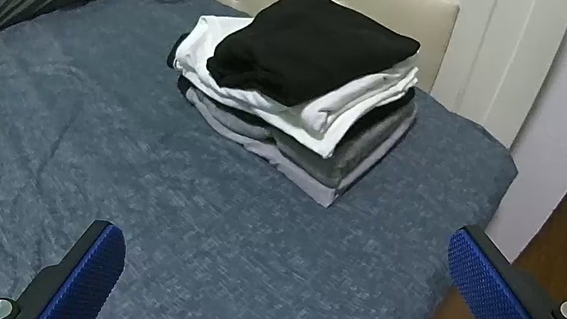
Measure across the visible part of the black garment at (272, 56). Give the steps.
Actual size ≈ 25.4 cm
Edge pixels: (214, 79), (369, 18)
Size in the image = √((369 - 214)² + (79 - 18)²) = 167 px
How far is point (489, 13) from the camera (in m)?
0.643
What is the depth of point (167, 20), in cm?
95.8
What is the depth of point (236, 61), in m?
0.542
